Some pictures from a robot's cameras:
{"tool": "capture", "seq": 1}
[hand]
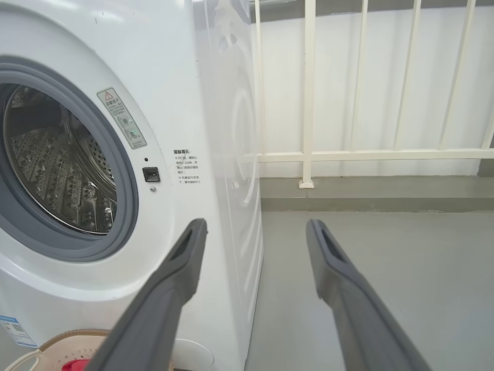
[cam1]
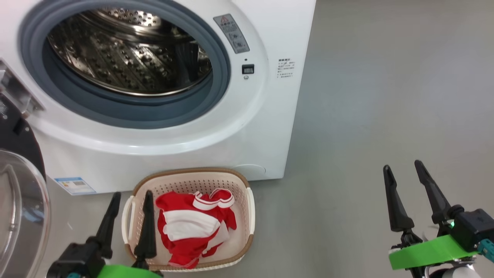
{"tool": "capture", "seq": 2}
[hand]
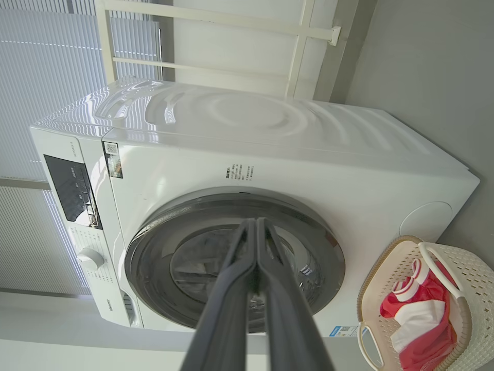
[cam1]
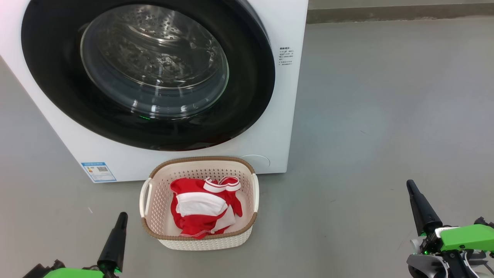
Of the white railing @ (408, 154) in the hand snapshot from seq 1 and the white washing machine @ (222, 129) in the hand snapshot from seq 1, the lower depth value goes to the white washing machine.
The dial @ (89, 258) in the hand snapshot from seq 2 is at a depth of 22.0 inches.
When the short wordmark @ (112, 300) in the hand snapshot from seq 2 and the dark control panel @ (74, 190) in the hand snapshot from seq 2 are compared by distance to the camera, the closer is the dark control panel.
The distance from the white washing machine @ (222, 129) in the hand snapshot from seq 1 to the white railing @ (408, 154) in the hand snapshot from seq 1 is 44.4 inches.
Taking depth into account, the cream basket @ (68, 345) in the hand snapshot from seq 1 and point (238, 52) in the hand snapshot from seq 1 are 26.7 inches apart.
